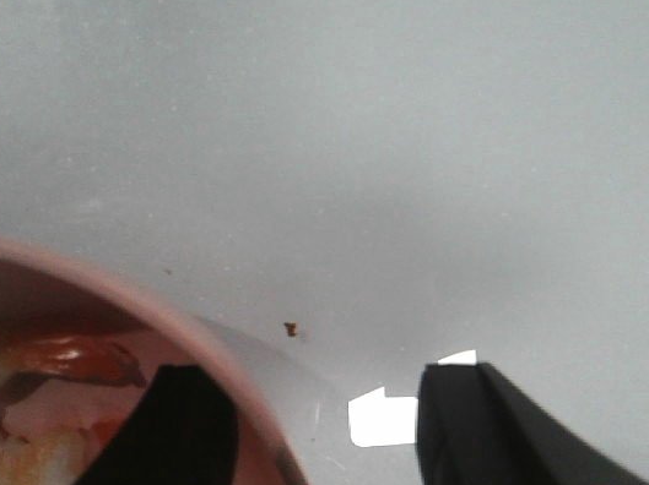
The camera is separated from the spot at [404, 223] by 0.154 metres.
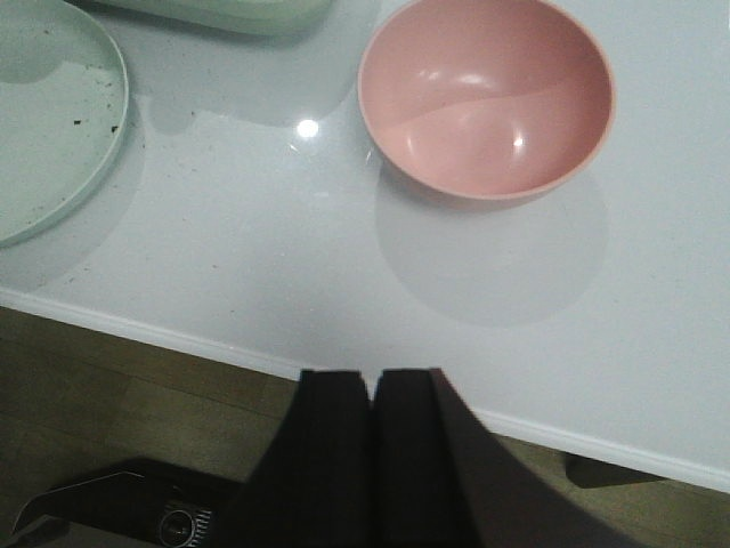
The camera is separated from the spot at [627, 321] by 0.314 metres.
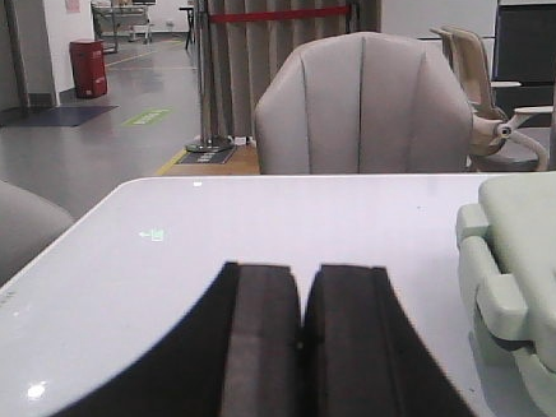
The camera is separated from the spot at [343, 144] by 1.571 metres.
